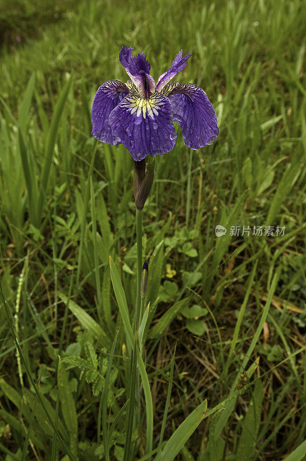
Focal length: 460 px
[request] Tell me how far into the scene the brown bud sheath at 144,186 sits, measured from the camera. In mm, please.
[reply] Maybe 331 mm.
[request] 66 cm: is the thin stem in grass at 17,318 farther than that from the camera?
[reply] nope
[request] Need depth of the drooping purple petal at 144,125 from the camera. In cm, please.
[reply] Estimated at 31.6 cm.
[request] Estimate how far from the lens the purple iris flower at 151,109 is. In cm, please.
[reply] Looks like 32.6 cm.
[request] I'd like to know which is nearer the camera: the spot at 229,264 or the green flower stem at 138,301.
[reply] The green flower stem at 138,301.
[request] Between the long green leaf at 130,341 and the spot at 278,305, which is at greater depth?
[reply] The spot at 278,305 lies farther out.
